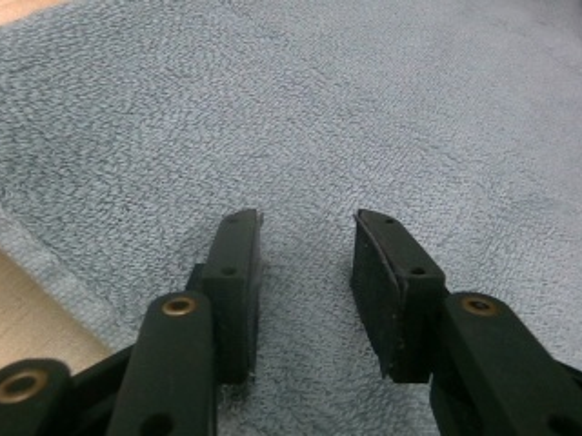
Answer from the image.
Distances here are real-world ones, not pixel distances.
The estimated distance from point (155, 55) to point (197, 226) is 8 centimeters.
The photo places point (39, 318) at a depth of 9 centimeters.
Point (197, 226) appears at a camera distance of 11 centimeters.
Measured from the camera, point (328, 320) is 10 centimeters away.
